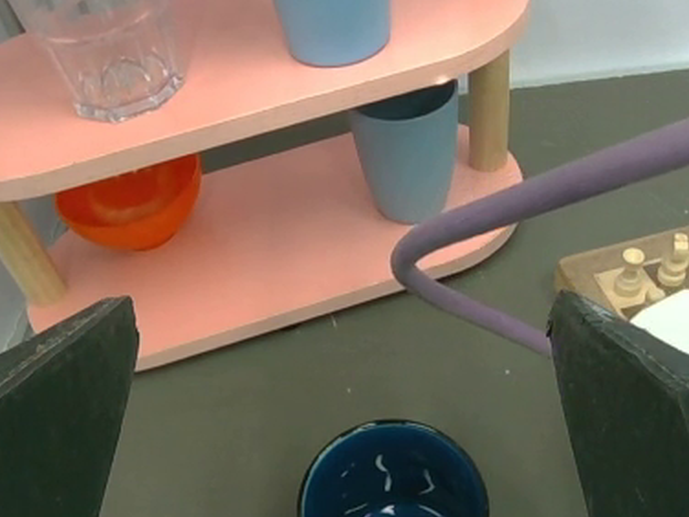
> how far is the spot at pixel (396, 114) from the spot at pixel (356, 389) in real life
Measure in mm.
183 millimetres
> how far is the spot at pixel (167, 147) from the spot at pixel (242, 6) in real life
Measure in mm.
138 millimetres
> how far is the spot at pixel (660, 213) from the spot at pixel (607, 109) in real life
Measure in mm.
143 millimetres
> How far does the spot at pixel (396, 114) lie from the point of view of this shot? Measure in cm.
46.4 centimetres
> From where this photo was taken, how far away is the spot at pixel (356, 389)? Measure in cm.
48.1 centimetres
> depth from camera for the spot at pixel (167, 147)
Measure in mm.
385 millimetres
